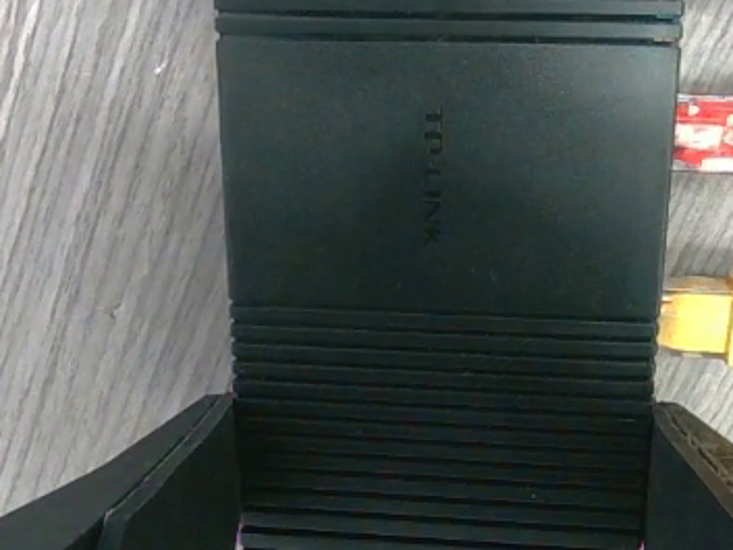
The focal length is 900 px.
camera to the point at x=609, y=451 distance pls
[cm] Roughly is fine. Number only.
13

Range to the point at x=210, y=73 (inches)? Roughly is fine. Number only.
6

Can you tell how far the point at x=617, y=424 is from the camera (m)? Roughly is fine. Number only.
0.13

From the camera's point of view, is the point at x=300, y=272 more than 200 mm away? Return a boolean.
False

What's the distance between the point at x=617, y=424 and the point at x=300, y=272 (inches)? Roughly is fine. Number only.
2

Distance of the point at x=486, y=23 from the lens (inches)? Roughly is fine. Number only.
5

